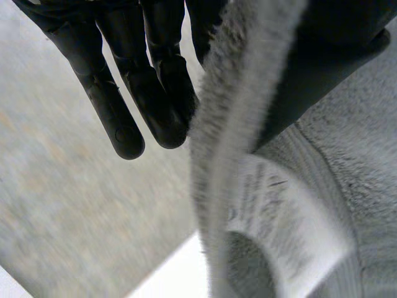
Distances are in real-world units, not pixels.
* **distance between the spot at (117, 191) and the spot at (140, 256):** 8 inches
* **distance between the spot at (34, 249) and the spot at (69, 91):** 17 inches
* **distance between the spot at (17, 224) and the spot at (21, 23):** 20 inches
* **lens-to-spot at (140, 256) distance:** 28 inches
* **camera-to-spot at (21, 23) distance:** 24 inches
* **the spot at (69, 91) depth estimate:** 26 inches
